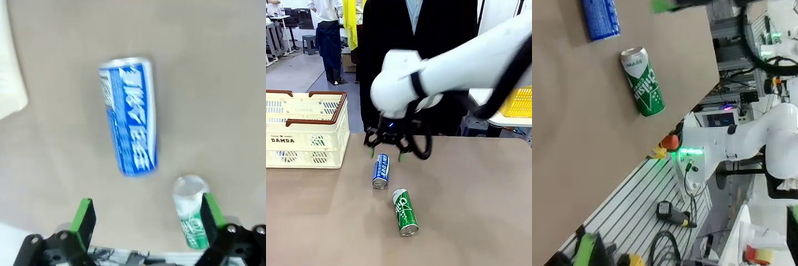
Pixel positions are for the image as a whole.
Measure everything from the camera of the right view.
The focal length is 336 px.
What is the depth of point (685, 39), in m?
0.925
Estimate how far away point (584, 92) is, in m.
0.529
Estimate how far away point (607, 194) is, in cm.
58.2
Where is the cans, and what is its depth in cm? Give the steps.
Pixel: (643, 82)
Endpoints: (630, 49), (654, 114)
Apparent size = sqrt((654 - 630)^2 + (114 - 49)^2) = 69 px
Real size ≈ 14.0 cm
Depth = focal length * real size / apparent size = 336 * 14.0 / 69 = 68.2 cm
